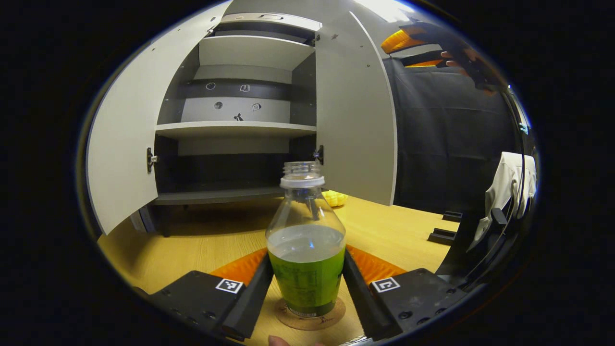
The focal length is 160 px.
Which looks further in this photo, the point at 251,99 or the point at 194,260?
the point at 251,99

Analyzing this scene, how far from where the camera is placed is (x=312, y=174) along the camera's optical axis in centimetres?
10.2

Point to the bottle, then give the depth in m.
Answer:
(306, 249), 0.090 m

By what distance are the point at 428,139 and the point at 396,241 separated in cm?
112.6

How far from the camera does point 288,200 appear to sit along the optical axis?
104 millimetres

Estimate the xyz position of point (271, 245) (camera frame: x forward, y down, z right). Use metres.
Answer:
(0.099, 0.059, -0.026)

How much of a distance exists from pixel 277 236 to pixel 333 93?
0.424m

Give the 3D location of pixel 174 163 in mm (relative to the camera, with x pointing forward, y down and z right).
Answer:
(442, -53, -525)

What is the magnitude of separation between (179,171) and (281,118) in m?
0.527

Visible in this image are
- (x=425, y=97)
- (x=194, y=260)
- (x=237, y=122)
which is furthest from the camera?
(x=425, y=97)

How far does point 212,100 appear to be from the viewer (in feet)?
1.645

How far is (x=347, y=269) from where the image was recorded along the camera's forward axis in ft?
0.321

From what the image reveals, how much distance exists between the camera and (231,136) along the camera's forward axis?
0.496 meters

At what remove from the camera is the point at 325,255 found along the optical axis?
9.0cm

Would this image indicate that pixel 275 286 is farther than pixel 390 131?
No

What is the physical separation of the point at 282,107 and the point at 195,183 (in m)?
0.539

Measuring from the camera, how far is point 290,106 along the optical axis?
26.19 inches

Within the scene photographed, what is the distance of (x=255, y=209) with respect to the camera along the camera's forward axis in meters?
0.577

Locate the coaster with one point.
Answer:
[312,322]
